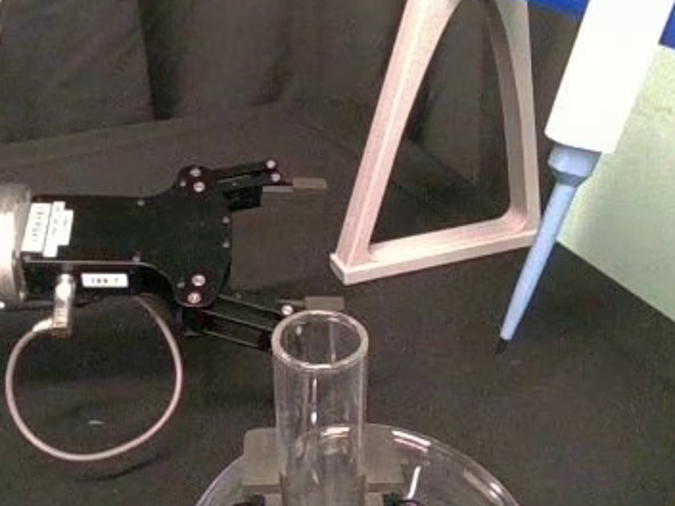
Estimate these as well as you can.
In this picture, how far from the camera is the surface at x=348, y=173? Give it in centimeters. Return JSON.
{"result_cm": 68.4}
is the surface at x=259, y=345 behind the surface at x=520, y=399 depth-wise
Return JSON.
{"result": false}
Could you estimate how much farther the surface at x=208, y=125 is from the camera than the surface at x=612, y=455? Give it in centimeters. Return JSON.
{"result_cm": 36.1}
depth from camera for the surface at x=578, y=150
Give it in centimeters. Return JSON.
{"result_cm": 32.4}
How far into the scene is the surface at x=662, y=413, counting from the camera? Give it in centimeters. Return JSON.
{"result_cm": 43.8}
